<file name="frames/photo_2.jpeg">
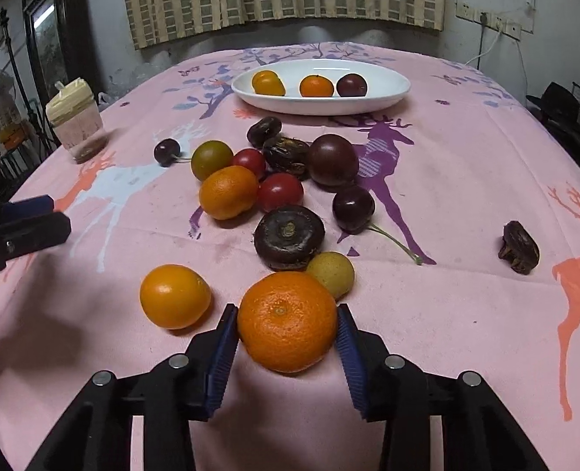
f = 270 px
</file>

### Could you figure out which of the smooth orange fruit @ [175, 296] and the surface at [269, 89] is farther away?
The surface at [269, 89].

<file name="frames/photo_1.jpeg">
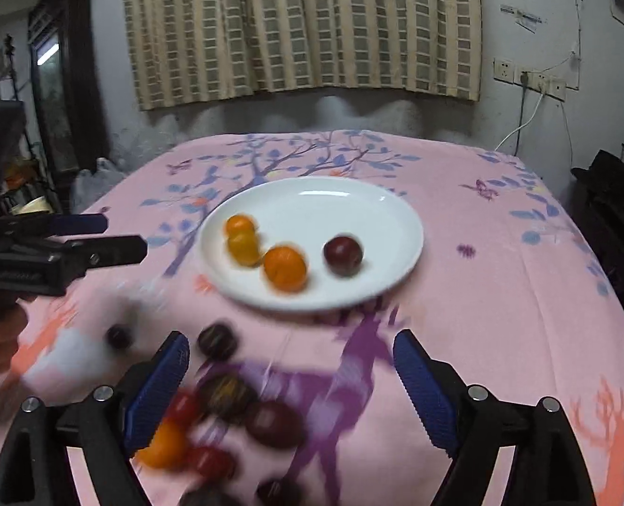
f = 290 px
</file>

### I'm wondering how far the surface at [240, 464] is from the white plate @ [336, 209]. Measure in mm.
320 mm.

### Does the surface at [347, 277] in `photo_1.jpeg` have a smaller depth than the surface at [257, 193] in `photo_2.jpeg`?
No.

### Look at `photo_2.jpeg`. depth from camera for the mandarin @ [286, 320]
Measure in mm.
100 mm.

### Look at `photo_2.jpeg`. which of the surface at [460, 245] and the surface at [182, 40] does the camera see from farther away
The surface at [182, 40].

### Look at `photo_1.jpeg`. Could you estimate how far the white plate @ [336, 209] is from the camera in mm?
389 mm.

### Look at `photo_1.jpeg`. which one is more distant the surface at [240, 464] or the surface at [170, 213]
The surface at [170, 213].

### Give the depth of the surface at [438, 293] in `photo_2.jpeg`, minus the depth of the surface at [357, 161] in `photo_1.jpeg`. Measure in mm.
-380 mm.

